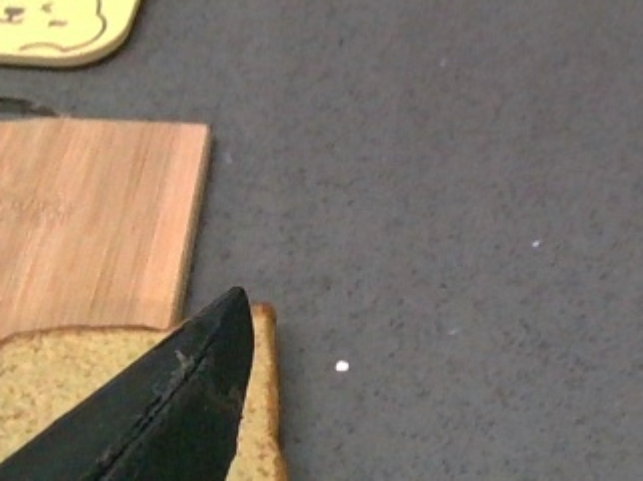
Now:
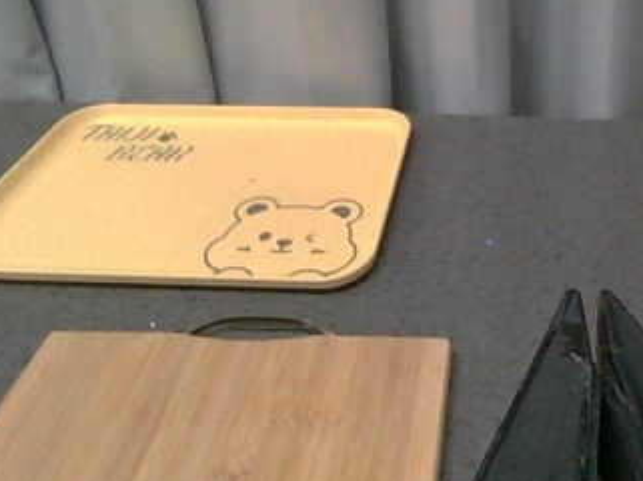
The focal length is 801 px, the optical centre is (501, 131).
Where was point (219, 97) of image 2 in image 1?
out of view
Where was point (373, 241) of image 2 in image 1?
[126, 15]
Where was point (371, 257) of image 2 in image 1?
[123, 33]
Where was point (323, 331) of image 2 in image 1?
[57, 114]
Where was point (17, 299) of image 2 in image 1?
out of view
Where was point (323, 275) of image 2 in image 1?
[63, 51]
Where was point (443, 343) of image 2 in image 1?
[201, 130]
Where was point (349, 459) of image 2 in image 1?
[80, 253]
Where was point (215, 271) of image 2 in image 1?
out of view
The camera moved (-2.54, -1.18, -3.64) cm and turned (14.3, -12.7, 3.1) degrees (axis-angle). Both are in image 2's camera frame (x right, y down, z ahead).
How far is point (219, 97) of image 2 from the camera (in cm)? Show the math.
Match in image 1: out of view, so can't triangulate
Estimated depth ≈ 74.3 cm
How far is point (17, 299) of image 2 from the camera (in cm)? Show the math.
Match in image 1: out of view, so can't triangulate
Estimated depth ≈ 51.6 cm
